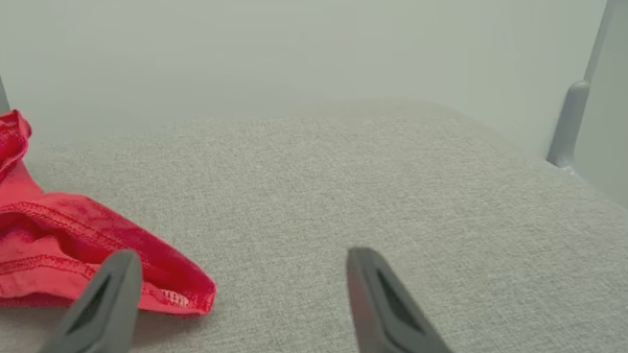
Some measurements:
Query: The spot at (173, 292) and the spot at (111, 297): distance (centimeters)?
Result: 16.9
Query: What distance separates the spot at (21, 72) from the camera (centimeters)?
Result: 68.6
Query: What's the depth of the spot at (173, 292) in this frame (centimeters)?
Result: 24.8
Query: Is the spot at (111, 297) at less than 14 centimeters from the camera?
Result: Yes
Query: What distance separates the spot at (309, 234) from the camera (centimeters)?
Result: 32.0
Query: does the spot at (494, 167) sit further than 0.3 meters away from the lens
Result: Yes
